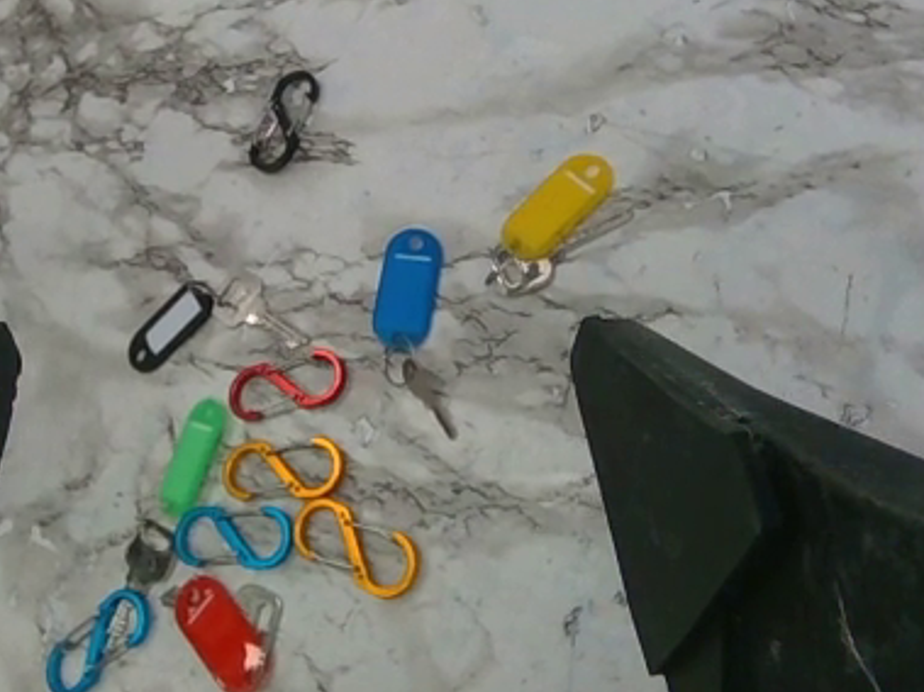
- In 'from the camera, the blue clip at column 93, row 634 is on the ___ of the yellow-tagged key at column 569, row 196', which option is incorrect, right or left?
= right
- Is it wrong to say the blue clip isn't to the left of the bare metal key at column 240, row 305?
= yes
- Using the usual image convention with the origin at the top-left corner, which has a greater row index: the yellow-tagged key at column 569, row 196 or the bare metal key at column 240, row 305?
= the bare metal key
- If the robot must leave behind whichever item appears nearer the top of the photo, which of the bare metal key at column 240, row 305 or the blue clip does it take?
= the blue clip
- Suppose a caption reads 'the bare metal key at column 240, row 305 appears on the right side of the yellow-tagged key at column 569, row 196'. Is the caption in error?
= yes
